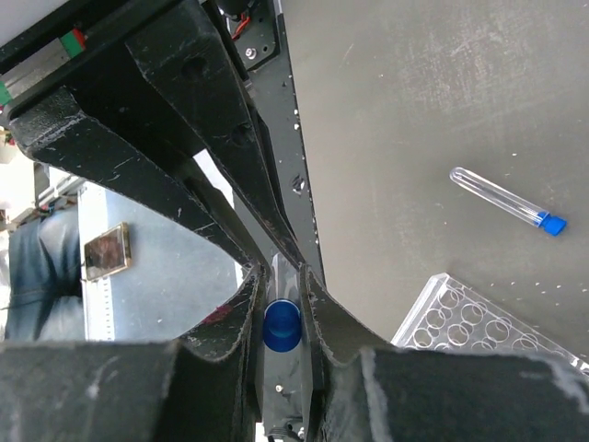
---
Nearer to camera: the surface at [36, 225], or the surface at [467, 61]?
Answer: surface at [467, 61]
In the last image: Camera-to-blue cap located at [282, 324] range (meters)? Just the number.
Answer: 0.110
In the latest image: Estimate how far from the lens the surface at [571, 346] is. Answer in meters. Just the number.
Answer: 0.248
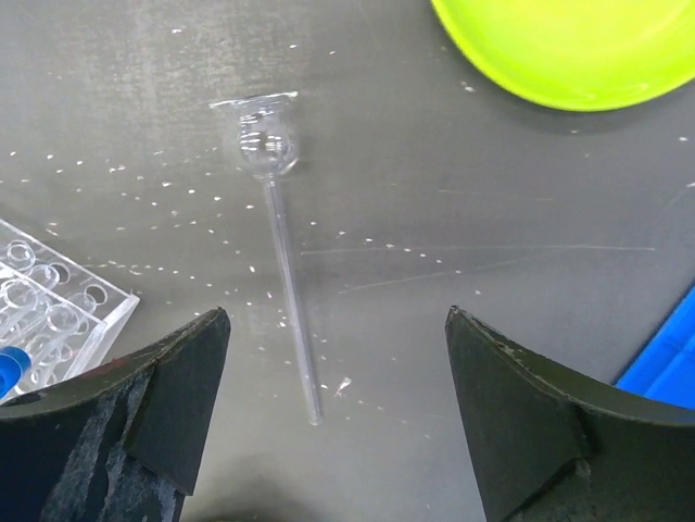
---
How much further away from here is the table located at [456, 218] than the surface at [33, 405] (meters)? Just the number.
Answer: 0.134
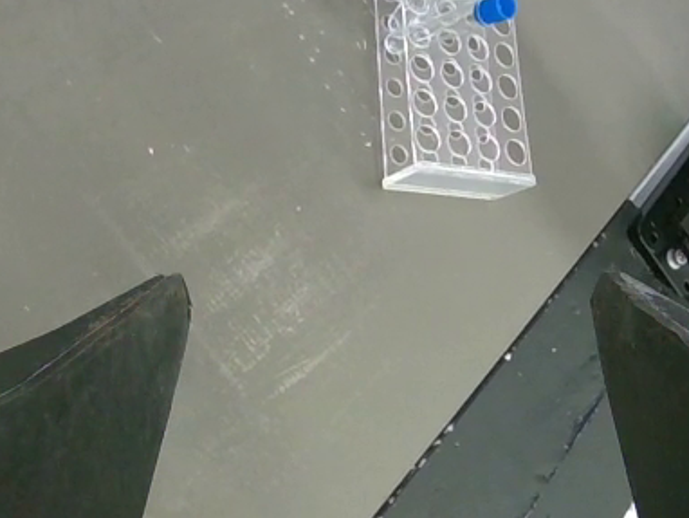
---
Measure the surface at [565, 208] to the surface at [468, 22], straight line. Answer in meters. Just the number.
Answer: 0.131
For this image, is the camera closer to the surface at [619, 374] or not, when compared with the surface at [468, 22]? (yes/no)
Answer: Yes.
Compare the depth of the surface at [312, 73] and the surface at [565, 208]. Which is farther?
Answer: surface at [565, 208]
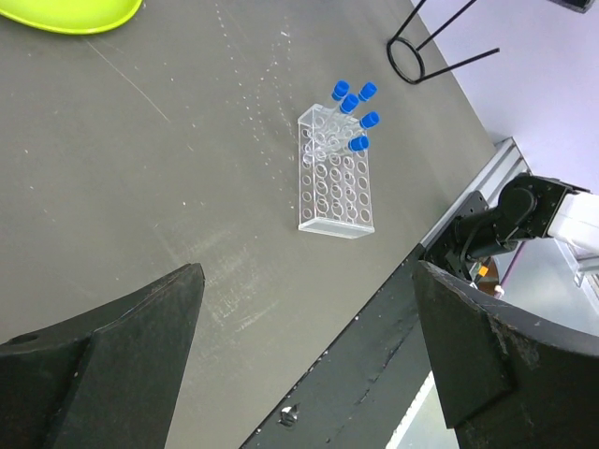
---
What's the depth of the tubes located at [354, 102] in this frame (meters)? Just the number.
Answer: 0.336
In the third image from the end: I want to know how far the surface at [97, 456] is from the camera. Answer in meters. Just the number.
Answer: 0.072
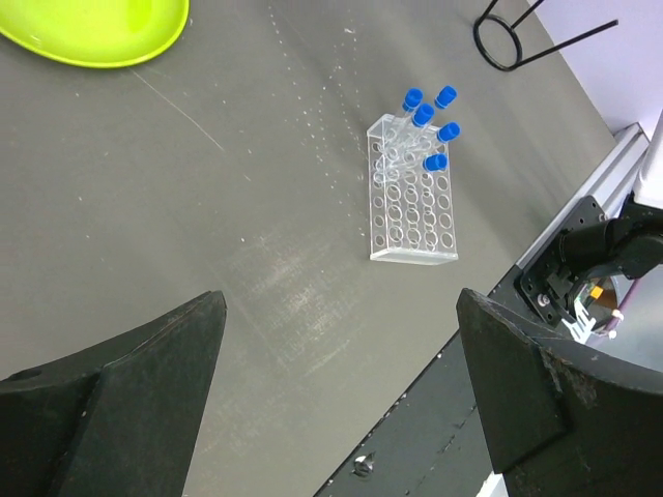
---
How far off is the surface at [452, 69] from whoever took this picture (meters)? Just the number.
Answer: 0.478
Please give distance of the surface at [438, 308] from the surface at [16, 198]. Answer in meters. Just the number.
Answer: 0.351
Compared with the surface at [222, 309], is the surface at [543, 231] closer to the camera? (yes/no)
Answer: No.
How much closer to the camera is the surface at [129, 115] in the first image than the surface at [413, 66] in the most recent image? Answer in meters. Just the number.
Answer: 0.332
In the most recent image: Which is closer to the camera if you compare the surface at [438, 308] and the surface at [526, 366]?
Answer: surface at [526, 366]
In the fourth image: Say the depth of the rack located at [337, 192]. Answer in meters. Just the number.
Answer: 0.380
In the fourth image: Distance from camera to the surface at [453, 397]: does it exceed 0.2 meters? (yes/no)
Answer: No.
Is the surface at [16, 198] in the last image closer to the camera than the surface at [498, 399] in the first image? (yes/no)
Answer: No.
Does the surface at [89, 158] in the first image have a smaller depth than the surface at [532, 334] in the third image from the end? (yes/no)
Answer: Yes.
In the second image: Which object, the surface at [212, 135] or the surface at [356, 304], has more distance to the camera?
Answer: surface at [356, 304]
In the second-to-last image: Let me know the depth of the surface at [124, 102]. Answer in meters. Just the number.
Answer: 0.312
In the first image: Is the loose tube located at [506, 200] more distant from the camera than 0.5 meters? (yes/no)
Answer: No.
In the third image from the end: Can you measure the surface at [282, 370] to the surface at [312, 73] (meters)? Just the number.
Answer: 0.149
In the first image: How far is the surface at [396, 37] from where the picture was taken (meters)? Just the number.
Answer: 0.337
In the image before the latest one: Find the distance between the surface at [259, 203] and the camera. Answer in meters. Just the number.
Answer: 0.361
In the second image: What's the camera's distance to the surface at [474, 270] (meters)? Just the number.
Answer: 0.215
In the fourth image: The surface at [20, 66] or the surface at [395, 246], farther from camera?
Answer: surface at [395, 246]
